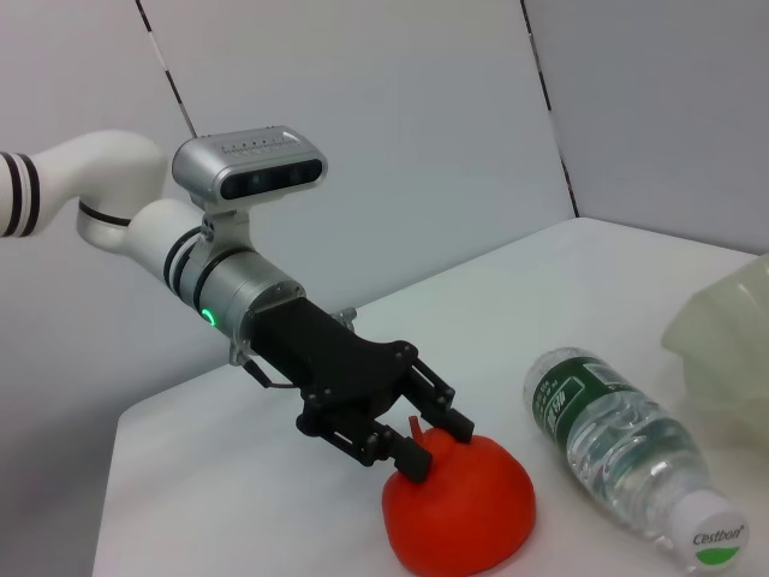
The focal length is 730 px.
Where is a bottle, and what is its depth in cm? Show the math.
Position in the image: (633, 457)
Edge pixels: (598, 502), (673, 418)
Span in pixels = sqrt((673 - 598)^2 + (502 - 418)^2) = 113 px
True span: about 5.9 cm
Distance from the camera = focal length * true span / span in pixels = 730 * 5.9 / 113 = 38.1 cm
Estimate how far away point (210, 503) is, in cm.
55.9
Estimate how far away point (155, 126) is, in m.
0.775
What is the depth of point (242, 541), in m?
0.496
